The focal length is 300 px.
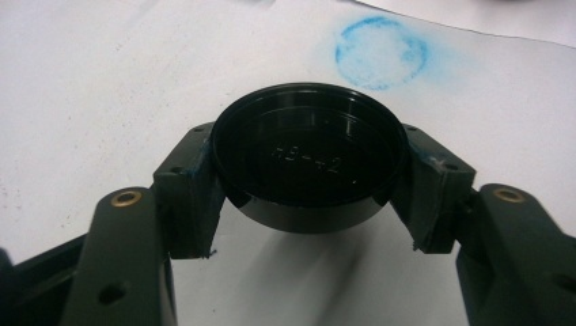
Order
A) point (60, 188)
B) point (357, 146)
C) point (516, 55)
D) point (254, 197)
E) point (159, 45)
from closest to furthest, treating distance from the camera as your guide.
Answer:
point (254, 197) → point (357, 146) → point (516, 55) → point (60, 188) → point (159, 45)

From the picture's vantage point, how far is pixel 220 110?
15.8 centimetres

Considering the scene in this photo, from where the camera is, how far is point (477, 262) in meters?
0.07

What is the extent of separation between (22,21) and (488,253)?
13.28 inches

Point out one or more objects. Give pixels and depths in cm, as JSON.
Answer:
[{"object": "round black cap", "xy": [309, 159], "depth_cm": 10.3}]

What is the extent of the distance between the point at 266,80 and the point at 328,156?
0.08 meters

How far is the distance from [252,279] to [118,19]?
207 mm

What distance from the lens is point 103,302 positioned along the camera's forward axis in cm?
5.0

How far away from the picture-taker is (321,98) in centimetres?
10.8

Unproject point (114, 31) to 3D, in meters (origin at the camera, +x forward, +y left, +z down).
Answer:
(0.206, 0.122, -0.093)

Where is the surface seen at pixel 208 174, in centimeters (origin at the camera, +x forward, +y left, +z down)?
(8.6, 2.3, 0.3)

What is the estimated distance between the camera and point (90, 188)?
0.505ft

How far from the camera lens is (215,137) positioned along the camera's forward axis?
9.4cm

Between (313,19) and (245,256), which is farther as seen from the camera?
(313,19)

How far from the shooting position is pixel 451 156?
3.21 inches

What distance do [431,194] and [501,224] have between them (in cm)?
1.8

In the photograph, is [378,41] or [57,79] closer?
[378,41]

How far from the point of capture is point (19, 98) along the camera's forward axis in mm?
197
